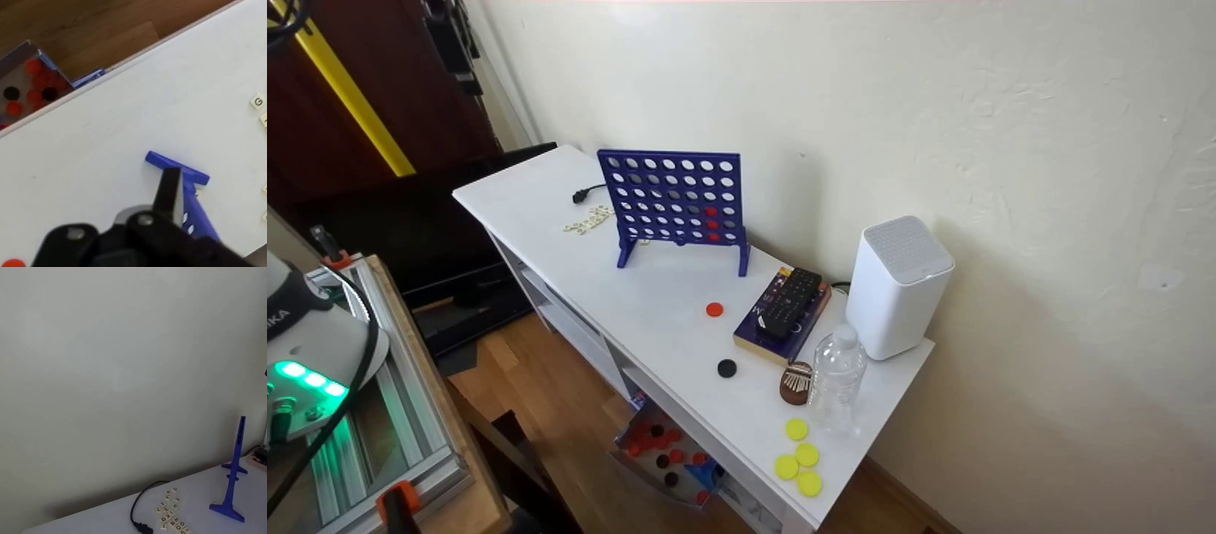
### From the camera's point of view, is the point at (231, 169) or the point at (79, 73) farther away?
The point at (79, 73)

### The point at (120, 141) and the point at (30, 9): which one is nearer to the camera?
The point at (120, 141)

### Is the distance from the camera to the point at (259, 239) smaller than the distance from the camera to the point at (193, 31)?
Nope

